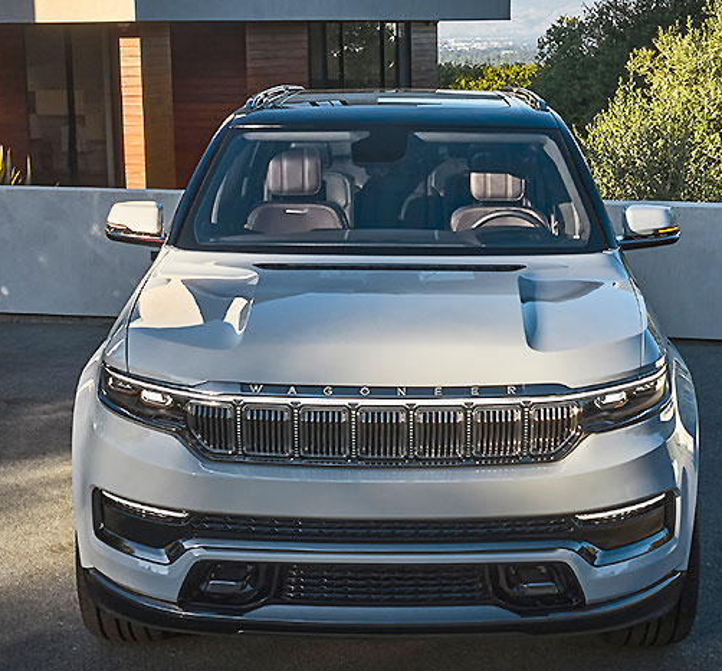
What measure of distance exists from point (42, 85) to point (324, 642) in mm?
19419

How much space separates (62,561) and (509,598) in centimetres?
247

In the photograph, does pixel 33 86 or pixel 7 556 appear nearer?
pixel 7 556

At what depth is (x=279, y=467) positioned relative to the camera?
3.87 meters

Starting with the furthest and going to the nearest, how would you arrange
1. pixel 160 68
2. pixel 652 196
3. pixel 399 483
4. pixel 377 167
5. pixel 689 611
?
pixel 160 68, pixel 652 196, pixel 377 167, pixel 689 611, pixel 399 483

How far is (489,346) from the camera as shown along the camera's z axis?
3963 millimetres

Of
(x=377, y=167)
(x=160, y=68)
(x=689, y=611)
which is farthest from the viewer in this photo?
(x=160, y=68)

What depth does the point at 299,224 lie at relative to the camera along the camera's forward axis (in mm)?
5381

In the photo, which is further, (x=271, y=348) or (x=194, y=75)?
(x=194, y=75)

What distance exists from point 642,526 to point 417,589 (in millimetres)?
713

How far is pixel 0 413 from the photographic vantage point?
8.28 metres

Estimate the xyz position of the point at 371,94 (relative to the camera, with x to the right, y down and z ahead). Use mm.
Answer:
(51, -1134, 6261)

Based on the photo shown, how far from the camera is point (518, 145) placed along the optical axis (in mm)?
5594

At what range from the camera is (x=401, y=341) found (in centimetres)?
397

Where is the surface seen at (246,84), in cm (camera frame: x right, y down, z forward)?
(-194, -426, 2262)

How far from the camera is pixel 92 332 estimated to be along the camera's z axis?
35.3 ft

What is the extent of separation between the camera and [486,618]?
3.84 metres

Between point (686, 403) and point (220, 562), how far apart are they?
1.62 metres

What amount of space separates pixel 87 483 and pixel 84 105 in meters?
19.8

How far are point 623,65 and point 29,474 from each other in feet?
125

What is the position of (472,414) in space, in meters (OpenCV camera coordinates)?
(0.32, 0.23, 3.85)

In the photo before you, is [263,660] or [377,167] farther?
[377,167]

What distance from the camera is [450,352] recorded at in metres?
3.94
